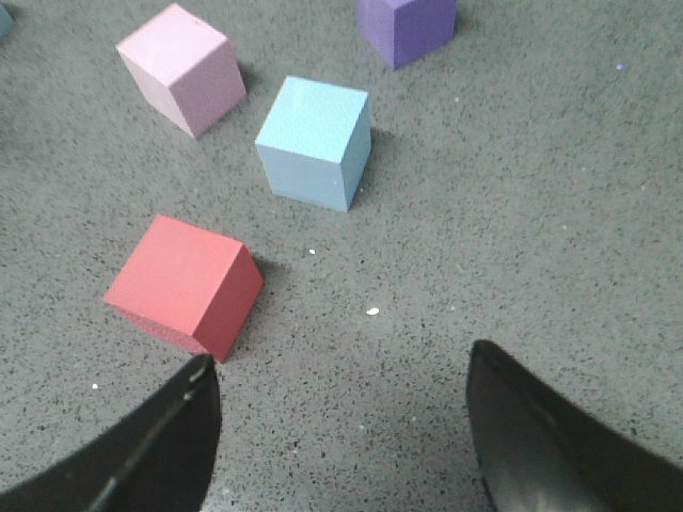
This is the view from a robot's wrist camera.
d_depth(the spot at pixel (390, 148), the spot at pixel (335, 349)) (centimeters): 6.9
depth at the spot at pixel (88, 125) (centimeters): 44.5
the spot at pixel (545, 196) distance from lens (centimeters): 37.8
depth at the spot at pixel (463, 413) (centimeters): 31.5
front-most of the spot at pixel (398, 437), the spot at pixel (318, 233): spot at pixel (398, 437)
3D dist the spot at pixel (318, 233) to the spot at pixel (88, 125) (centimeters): 22.6
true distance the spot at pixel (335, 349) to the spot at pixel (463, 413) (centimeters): 8.7
